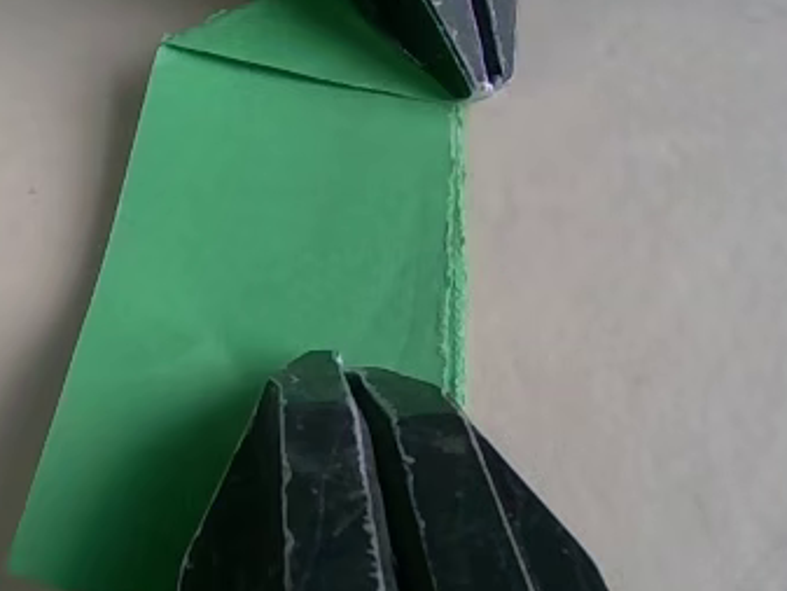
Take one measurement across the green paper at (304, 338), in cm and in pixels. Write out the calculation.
True size ≈ 4.6 cm
Endpoints: (99, 278), (460, 384)
Apparent size = sqrt((460 - 99)^2 + (384 - 278)^2) = 376 px
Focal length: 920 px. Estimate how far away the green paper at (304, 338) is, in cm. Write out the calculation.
Distance from the camera = focal length * true size / apparent size = 920 * 4.6 / 376 = 11.3 cm
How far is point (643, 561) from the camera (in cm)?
9.7
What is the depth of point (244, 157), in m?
0.122
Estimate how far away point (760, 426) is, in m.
0.103
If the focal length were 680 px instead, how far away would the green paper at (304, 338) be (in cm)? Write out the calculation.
Distance from the camera = focal length * true size / apparent size = 680 * 4.6 / 376 = 8.3 cm
